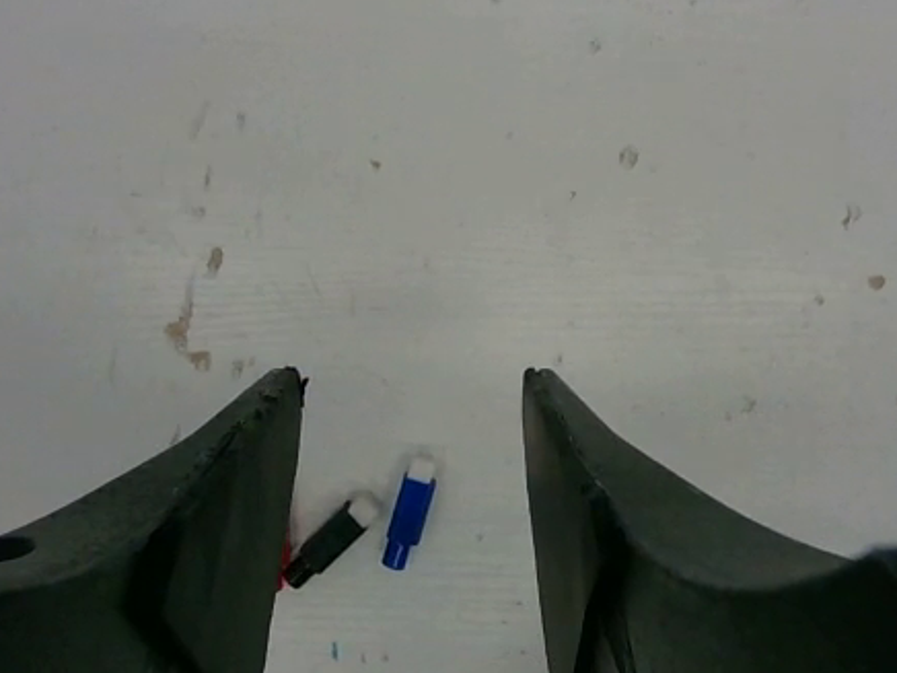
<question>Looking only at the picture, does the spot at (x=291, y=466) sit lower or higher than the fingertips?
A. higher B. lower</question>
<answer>B</answer>
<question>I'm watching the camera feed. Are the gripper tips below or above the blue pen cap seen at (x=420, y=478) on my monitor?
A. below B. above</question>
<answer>B</answer>
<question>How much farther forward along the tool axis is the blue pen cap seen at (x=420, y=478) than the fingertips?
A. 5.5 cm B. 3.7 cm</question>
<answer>A</answer>
